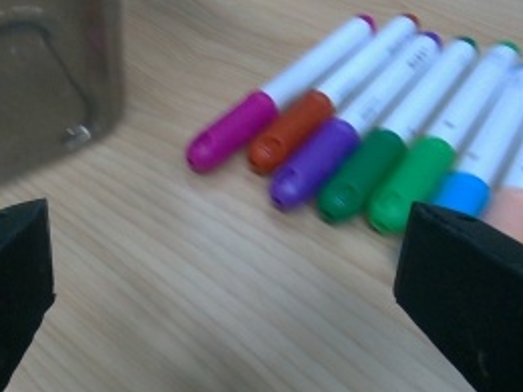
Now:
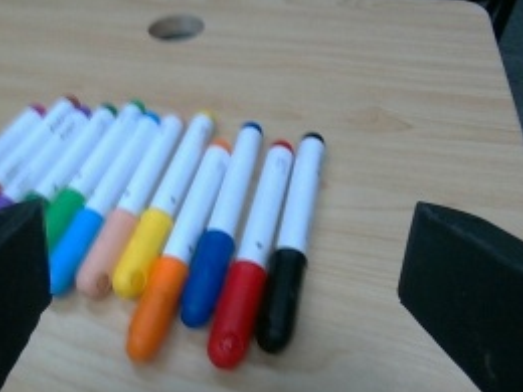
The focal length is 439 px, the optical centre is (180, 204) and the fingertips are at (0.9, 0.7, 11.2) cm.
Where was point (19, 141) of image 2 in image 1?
[350, 57]
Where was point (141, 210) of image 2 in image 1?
out of view
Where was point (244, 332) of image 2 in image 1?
out of view
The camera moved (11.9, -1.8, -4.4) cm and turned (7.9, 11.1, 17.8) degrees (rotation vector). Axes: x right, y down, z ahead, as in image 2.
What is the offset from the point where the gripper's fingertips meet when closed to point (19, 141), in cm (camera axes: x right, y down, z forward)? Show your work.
Match in image 1: (350, 57)
Lens distortion: small
Corrected for the turn = (350, 57) rotated by (-7.9, -11.1, -17.8) degrees = (216, 98)
Disparity in x = 216 - 19 = 197 px
Pixels from centre = 216 - 180 = 36 px
Depth = (focal length × move right - pixels from centre × move ahead) / disparity = (439 × 11.9 - 36 × (-4.4)) / 197 = (5224.1 - (-158.4)) / 197 = 5382.5 / 197 = 27.3 cm
Right of the camera = (x - centre x) × depth / focal length = (19 - 180) × 27.3 / 439 = -10.0 cm
Down from the camera = (y - centre y) × depth / focal length = (141 - 204) × 27.3 / 439 = -3.9 cm
Offset = (right, down, depth) - fingertips = (-10.0, -3.9, 27.3) - (0.9, 0.7, 11.2) = (-10.9, -4.6, 16.1) cm
Would closing now pinch that exact spot? no
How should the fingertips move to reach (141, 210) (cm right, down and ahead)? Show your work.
Match in image 1: out of view, so can't triangulate
Estimated depth ≈ 22.7 cm
Right of the camera = (x - centre x) × depth / focal length = (141 - 180) × 22.7 / 439 = -2.0 cm
Down from the camera = (y - centre y) × depth / focal length = (210 - 204) × 22.7 / 439 = 0.3 cm
Offset = (right, down, depth) - fingertips = (-2.0, 0.3, 22.7) - (0.9, 0.7, 11.2) = (-2.9, -0.4, 11.5) cm
Would closing now pinch that exact spot? no
